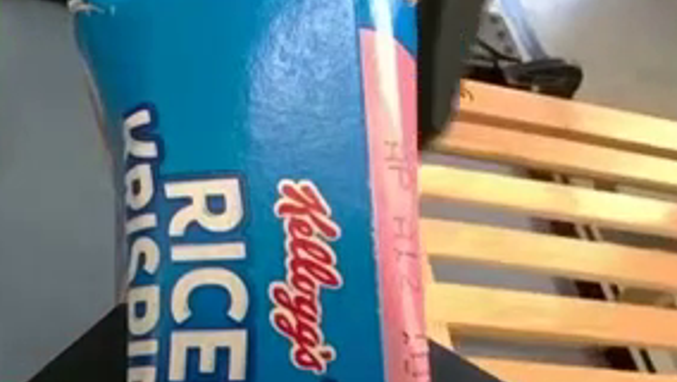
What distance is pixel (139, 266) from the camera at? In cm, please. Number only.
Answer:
7.6
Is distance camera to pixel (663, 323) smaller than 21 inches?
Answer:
yes
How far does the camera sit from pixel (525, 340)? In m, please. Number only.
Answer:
0.262
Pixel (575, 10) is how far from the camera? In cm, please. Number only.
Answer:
257.6
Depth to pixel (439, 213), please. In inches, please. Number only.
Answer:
11.3
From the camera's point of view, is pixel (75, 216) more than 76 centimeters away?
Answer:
no
